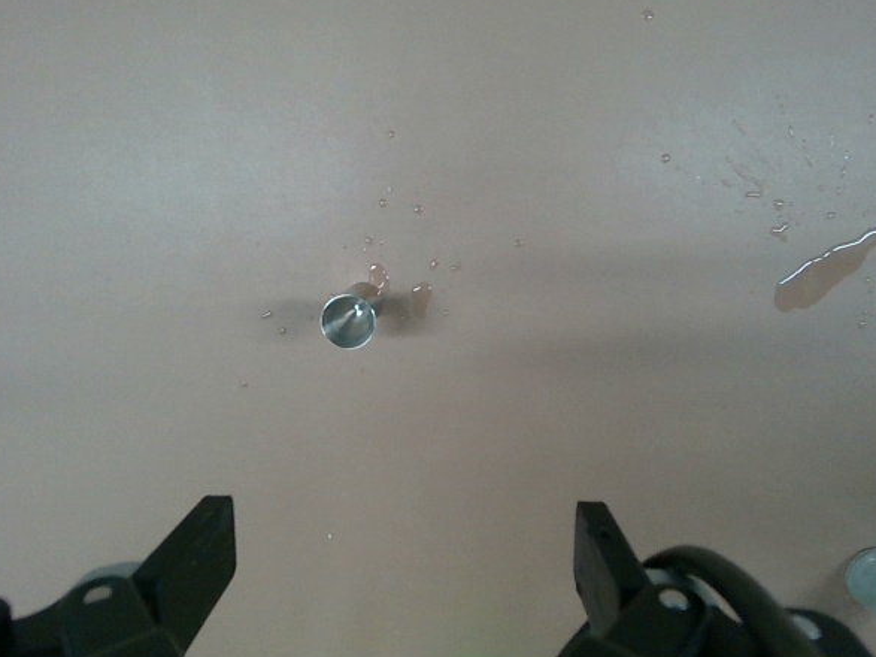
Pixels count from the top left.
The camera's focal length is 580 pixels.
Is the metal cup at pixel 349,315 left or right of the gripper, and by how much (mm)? Left 72 millimetres.
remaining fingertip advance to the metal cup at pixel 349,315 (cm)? Around 35.3 centimetres.
